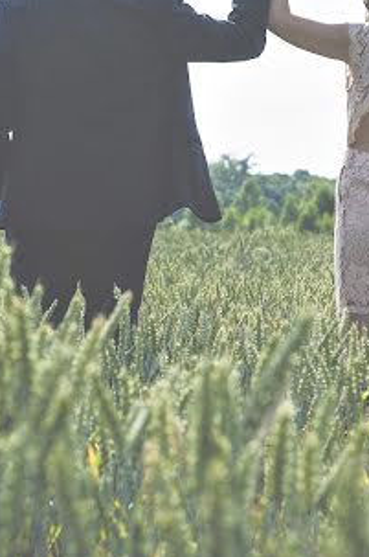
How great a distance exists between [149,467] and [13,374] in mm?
231

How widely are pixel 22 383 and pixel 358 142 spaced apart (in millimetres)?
3384

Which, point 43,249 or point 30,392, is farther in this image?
point 43,249

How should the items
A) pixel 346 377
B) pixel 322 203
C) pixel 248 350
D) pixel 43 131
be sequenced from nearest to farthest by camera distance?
pixel 346 377
pixel 248 350
pixel 43 131
pixel 322 203

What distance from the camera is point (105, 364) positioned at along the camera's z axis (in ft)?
7.41

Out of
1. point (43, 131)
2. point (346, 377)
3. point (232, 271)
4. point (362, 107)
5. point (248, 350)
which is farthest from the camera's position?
point (232, 271)

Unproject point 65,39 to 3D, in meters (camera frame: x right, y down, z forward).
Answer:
(-0.43, -0.86, 3.20)

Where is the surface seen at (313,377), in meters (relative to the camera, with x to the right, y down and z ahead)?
(0.31, 0.24, 2.18)

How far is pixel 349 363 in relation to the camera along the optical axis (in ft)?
7.23

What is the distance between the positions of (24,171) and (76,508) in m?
2.48

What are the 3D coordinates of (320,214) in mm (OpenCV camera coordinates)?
(4313, -2046, 28255)

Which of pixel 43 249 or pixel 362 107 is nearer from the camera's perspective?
pixel 43 249

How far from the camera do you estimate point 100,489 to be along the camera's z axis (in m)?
1.33

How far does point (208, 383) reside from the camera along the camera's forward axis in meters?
0.98

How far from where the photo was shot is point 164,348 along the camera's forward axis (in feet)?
9.42

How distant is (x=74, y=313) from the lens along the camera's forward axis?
1604 mm

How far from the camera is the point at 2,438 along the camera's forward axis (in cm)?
126

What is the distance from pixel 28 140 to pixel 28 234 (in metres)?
0.35

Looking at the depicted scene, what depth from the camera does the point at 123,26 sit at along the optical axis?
10.7 feet

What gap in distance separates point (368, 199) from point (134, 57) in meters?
1.47

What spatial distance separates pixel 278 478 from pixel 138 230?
2.27 metres

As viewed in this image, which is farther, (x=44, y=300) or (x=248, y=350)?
(x=44, y=300)

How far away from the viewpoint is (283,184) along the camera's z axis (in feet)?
259
